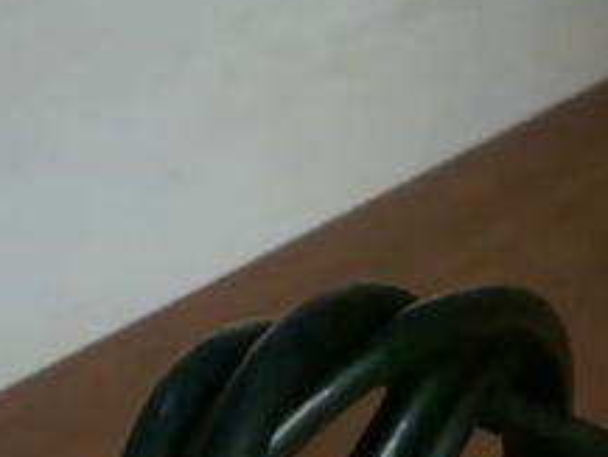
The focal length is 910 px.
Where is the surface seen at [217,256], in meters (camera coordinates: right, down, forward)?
(-0.064, 0.021, 0.658)

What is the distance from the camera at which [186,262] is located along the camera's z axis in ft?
2.12

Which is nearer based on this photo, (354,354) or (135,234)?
(354,354)

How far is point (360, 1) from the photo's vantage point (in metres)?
0.62

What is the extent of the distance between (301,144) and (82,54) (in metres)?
0.17

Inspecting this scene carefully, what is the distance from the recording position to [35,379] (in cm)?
62.0

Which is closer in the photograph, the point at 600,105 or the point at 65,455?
the point at 65,455

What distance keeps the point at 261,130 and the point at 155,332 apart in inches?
6.27

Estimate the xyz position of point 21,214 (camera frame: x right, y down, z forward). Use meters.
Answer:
(-0.181, -0.009, 0.565)

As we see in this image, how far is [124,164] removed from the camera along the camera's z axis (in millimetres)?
586

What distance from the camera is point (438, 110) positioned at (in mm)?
694

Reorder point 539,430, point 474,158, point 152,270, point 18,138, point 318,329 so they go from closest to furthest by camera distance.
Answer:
point 318,329 < point 539,430 < point 18,138 < point 152,270 < point 474,158

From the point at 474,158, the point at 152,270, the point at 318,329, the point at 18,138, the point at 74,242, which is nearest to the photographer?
the point at 318,329

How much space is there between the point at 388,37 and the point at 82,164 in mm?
227

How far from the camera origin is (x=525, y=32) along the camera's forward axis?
0.70 m

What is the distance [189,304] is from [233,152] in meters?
0.12

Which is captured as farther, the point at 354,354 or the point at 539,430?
the point at 539,430

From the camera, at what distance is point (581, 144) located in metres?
0.71

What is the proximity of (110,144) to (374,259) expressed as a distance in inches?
7.96

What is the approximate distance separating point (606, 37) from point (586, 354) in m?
0.30

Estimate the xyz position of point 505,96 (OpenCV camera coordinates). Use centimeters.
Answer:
(14.9, -9.9, 72.1)

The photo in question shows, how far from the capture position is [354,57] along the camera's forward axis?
0.64m

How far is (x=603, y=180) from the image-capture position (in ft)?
2.20
